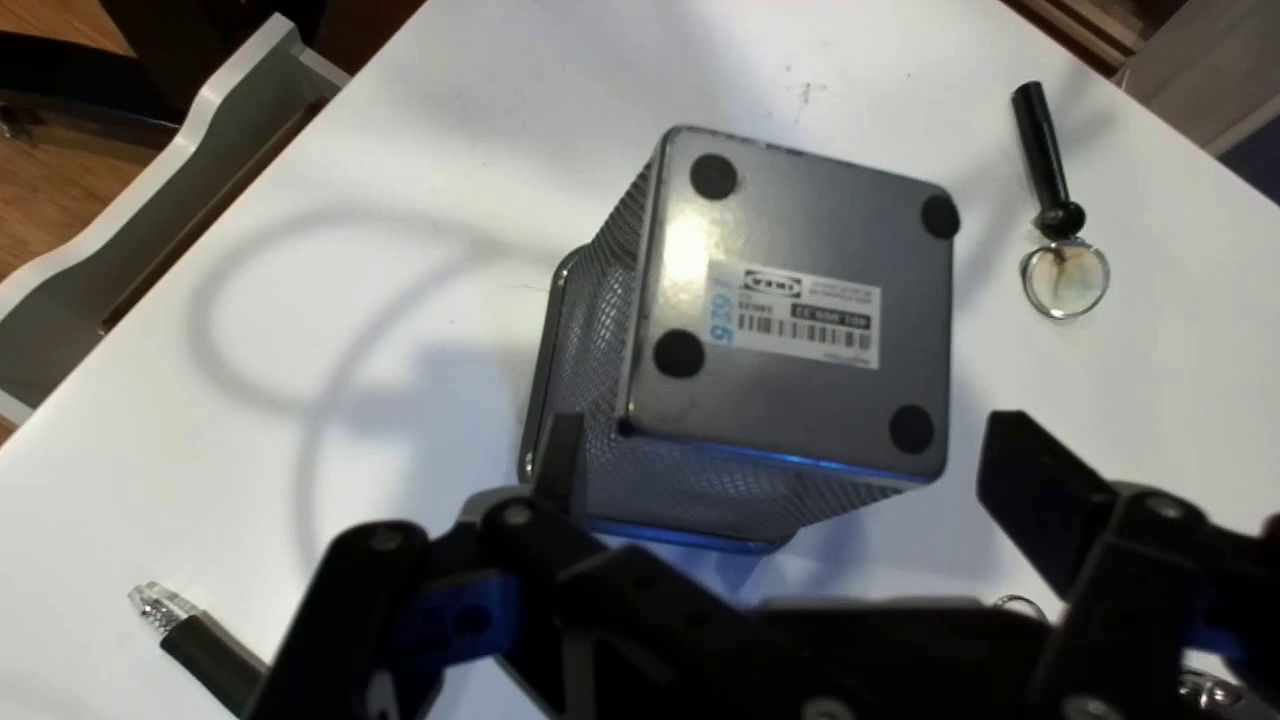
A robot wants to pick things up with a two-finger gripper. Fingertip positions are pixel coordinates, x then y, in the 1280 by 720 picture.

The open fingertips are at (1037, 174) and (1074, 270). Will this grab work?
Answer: No

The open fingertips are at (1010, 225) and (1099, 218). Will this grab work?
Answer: Yes

